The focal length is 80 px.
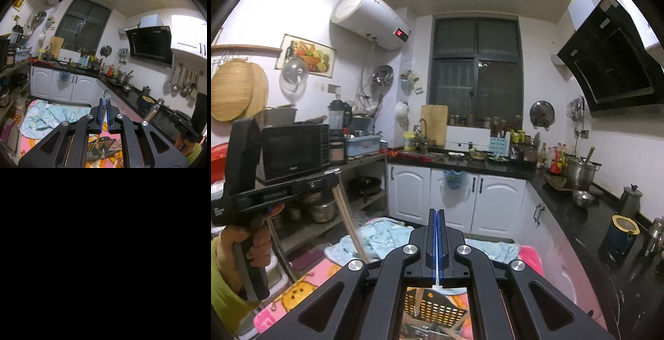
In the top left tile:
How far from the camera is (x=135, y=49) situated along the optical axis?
1.315 m

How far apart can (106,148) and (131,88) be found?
1228mm

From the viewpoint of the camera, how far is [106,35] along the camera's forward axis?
5.897 ft

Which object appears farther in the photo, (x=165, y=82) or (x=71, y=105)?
(x=71, y=105)

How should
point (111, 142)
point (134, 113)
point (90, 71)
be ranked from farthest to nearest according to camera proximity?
point (90, 71), point (134, 113), point (111, 142)

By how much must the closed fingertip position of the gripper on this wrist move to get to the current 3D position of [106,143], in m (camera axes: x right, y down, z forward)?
(0.019, 0.291, 0.201)

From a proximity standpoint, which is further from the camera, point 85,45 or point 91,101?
point 85,45

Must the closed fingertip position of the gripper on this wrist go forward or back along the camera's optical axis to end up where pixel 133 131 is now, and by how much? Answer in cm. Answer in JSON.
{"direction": "back", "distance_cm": 7.5}

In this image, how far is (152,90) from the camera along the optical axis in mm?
1072

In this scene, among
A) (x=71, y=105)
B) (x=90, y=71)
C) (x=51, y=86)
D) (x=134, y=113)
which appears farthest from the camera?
(x=90, y=71)

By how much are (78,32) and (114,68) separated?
51.01 inches

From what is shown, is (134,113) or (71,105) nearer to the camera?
(134,113)

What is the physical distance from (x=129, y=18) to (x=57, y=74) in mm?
2437

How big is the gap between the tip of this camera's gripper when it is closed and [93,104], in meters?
1.437

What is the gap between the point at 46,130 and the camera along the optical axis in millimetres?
322

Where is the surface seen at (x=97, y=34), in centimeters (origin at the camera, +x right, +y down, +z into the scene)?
(-16.3, -121.5, 178.1)

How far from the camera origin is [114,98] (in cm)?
98.4

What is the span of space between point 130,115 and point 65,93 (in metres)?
1.159

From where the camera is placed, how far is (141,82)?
1.289 meters

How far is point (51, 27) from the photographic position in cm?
116.6

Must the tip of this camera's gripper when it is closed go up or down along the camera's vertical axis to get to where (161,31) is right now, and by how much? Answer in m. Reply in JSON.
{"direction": "up", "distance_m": 0.690}

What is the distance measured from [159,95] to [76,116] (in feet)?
3.623

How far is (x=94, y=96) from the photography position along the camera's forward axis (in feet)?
4.923

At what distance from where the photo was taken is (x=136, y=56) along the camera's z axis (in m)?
1.451

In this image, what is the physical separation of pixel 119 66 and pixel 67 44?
1359 millimetres

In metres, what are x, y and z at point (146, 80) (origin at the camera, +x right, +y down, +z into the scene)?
(0.721, -0.022, 1.196)

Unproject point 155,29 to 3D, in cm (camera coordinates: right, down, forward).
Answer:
(69.8, -71.0, 71.8)
